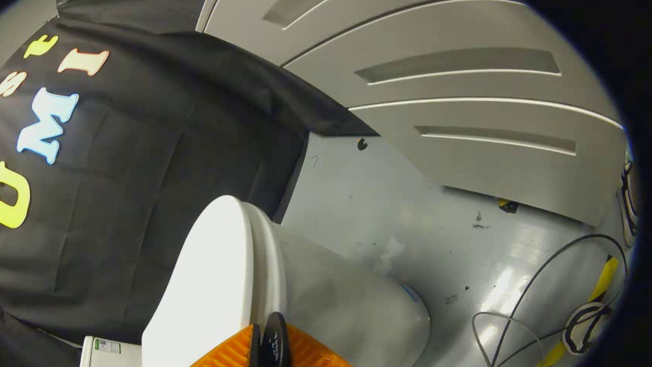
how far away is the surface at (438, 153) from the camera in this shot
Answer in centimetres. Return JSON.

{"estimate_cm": 33.8}

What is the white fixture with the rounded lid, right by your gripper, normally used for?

going to the toilet

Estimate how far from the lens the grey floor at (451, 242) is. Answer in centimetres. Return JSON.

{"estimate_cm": 49.8}

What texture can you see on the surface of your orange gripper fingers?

ridged

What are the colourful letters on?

the black cloth

